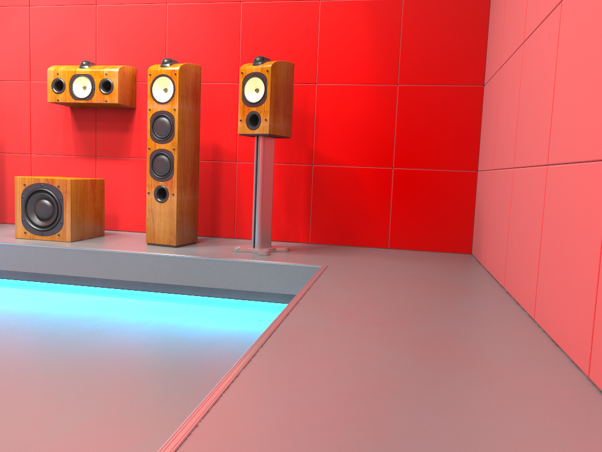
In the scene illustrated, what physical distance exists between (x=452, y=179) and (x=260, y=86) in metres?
1.28

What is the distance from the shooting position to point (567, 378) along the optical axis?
1.20m

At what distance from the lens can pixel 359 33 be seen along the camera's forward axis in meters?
3.16

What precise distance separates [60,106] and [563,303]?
133 inches

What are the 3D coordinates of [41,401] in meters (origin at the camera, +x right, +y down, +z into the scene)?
(-0.76, 0.51, 1.53)

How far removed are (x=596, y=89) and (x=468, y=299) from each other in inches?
36.6

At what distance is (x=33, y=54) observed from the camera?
3577 mm

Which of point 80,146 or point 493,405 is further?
point 80,146

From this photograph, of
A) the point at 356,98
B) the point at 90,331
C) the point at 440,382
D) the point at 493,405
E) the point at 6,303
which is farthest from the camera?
the point at 356,98

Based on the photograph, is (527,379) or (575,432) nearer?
(575,432)

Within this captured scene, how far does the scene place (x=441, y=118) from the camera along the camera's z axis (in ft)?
10.2

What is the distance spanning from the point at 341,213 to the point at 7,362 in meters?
2.02

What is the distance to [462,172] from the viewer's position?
10.2 feet

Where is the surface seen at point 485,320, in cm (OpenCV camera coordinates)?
(59, 30, 167)

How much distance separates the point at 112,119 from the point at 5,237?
102 centimetres

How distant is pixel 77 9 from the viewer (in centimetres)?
349

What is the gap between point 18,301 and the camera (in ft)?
8.59

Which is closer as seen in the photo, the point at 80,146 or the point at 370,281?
the point at 370,281

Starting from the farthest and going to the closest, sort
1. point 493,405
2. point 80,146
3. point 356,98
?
point 80,146 → point 356,98 → point 493,405

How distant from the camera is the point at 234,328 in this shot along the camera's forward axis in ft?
7.59

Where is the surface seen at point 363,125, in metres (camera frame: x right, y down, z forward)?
(0.39, -0.62, 3.21)

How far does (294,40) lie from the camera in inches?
128

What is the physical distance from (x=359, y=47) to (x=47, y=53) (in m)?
2.12
